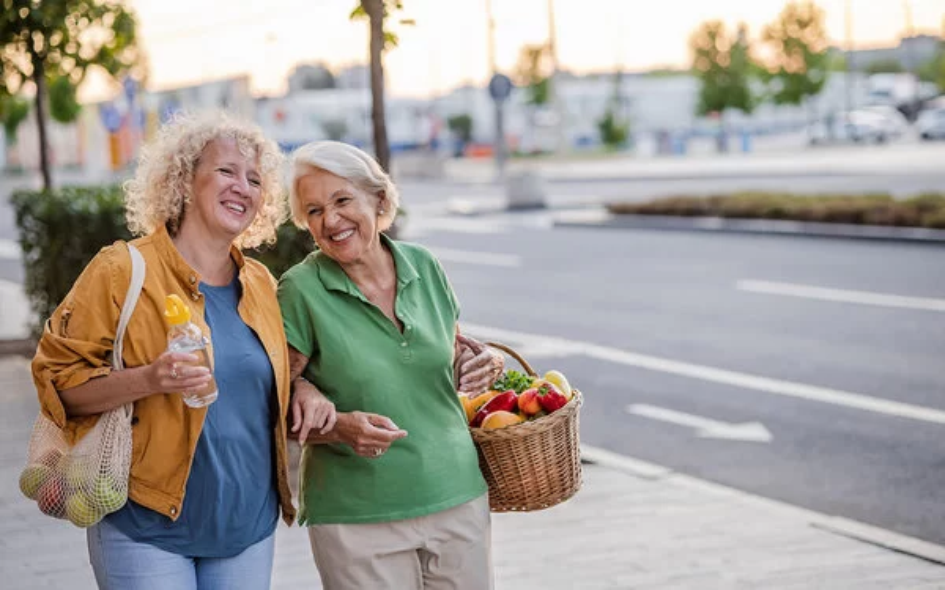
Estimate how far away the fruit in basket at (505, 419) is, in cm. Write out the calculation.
Edge pixels: (480, 427), (524, 420)
Actual size ≈ 11.5 cm
Size in the image = sqrt((524 - 480)^2 + (427 - 420)^2) = 45 px
Focal length ≈ 1530 px
Depth = focal length * actual size / size in the image = 1530 * 11.5 / 45 = 391.0 cm
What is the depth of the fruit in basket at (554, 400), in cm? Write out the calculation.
Edge pixels: (538, 387), (560, 409)
Actual size ≈ 8.1 cm
Size in the image = sqrt((560 - 538)^2 + (409 - 387)^2) = 31 px
Depth = focal length * actual size / size in the image = 1530 * 8.1 / 31 = 399.8 cm
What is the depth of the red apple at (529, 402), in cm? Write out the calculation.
Edge pixels: (529, 388), (529, 417)
Actual size ≈ 7.6 cm
Size in the image = 417 - 388 = 29 px
Depth = focal length * actual size / size in the image = 1530 * 7.6 / 29 = 401.0 cm
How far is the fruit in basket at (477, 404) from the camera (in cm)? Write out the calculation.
Edge pixels: (497, 390), (468, 421)
Actual size ≈ 11.4 cm
Size in the image = sqrt((497 - 468)^2 + (421 - 390)^2) = 42 px
Depth = focal length * actual size / size in the image = 1530 * 11.4 / 42 = 415.3 cm
